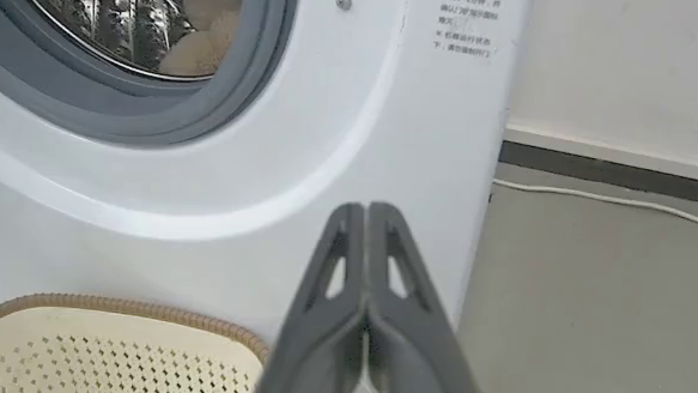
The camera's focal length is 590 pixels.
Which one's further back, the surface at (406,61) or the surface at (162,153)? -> The surface at (162,153).
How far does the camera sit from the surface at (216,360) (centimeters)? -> 54.6 cm, roughly.
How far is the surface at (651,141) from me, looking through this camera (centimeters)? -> Approximately 85.6 cm.
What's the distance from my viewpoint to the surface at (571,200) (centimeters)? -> Roughly 89.7 cm.
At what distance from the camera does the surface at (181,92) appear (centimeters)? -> It's 48.0 cm away.
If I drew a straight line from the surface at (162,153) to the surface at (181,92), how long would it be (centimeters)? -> The distance is about 5.9 cm.
